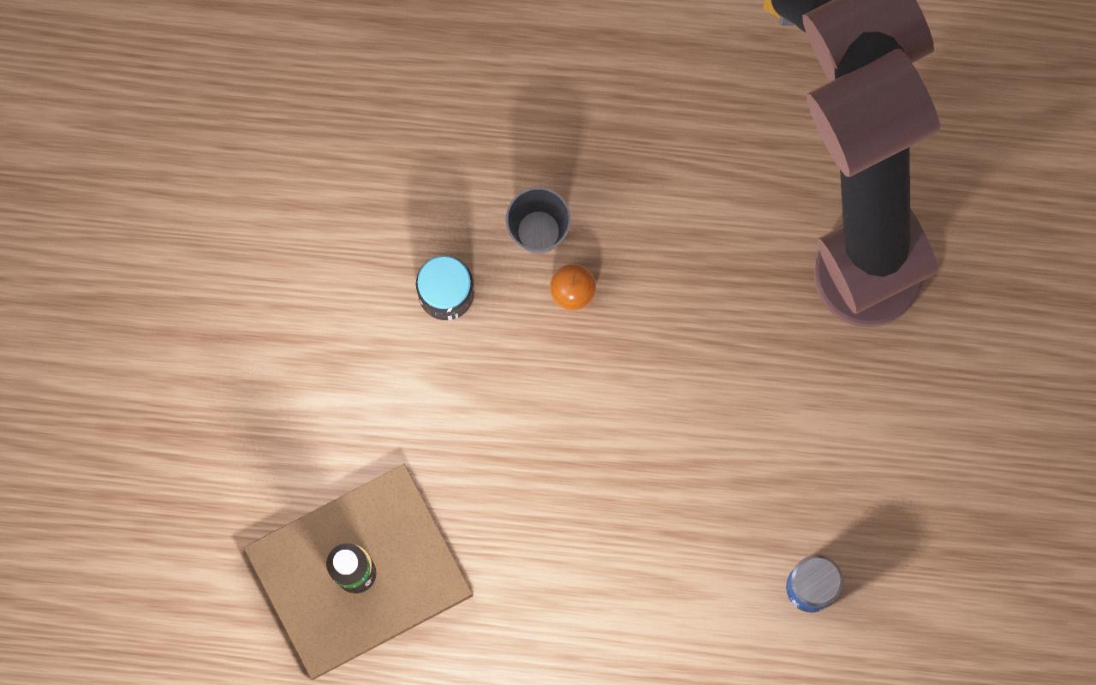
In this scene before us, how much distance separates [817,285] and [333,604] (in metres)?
0.757

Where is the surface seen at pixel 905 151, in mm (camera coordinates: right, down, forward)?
(418, -223, 4460)

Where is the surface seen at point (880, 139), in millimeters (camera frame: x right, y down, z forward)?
(380, -231, 4354)

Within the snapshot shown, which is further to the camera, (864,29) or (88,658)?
(88,658)

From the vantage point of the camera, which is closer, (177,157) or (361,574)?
(361,574)

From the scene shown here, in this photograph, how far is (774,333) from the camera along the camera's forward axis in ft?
16.454

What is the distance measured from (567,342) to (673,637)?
41.2 cm

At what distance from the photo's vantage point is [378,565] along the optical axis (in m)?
4.943

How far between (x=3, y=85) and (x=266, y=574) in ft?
2.447

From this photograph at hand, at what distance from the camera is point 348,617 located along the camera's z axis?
4.934 metres

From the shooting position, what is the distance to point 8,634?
4.964 m

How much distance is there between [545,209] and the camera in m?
5.019

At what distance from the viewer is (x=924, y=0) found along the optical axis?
5.075 metres

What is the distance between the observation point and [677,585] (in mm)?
4971

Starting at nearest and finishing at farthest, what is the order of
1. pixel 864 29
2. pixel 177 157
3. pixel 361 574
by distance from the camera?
pixel 864 29 < pixel 361 574 < pixel 177 157

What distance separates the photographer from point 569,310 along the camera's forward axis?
16.388 feet

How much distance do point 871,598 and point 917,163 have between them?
0.581 m
